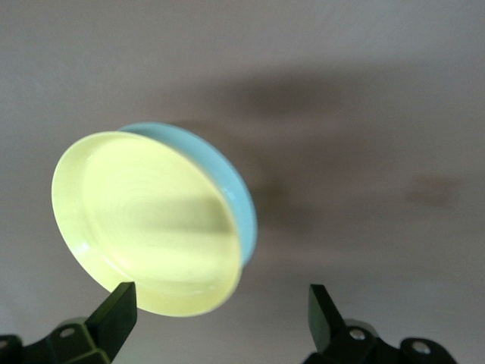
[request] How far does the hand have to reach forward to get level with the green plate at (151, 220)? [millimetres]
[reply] 103
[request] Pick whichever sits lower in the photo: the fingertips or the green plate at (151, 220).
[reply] the fingertips
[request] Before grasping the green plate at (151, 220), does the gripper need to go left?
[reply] yes
